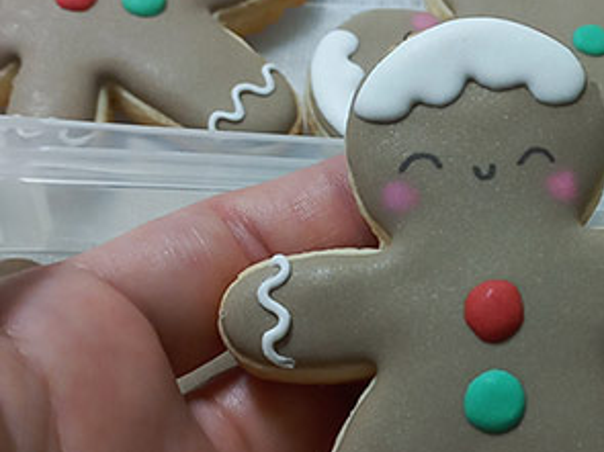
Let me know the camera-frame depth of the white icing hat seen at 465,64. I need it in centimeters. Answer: Around 25.6 cm
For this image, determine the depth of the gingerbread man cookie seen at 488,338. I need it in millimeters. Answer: Around 249 mm
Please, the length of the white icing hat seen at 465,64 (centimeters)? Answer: Around 3.5 cm
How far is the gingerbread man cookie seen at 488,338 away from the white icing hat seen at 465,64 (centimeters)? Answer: Around 4.6 cm
